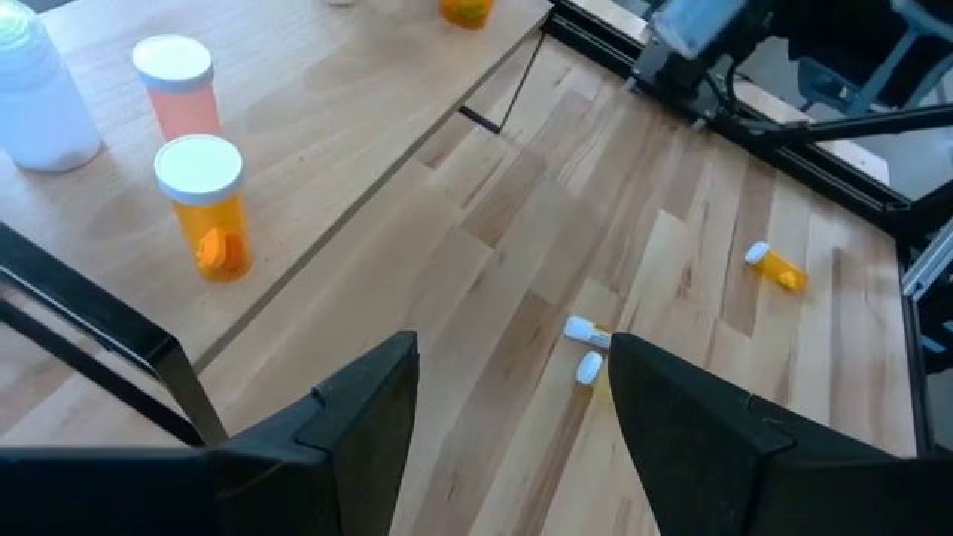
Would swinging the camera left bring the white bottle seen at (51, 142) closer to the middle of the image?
Yes.

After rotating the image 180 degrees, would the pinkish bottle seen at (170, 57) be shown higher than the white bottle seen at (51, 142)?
No.

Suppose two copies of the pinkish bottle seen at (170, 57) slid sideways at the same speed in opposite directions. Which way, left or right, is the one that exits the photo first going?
Left.

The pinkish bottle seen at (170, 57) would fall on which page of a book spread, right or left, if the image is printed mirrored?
Right.

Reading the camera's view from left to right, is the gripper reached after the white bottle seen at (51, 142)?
Yes.

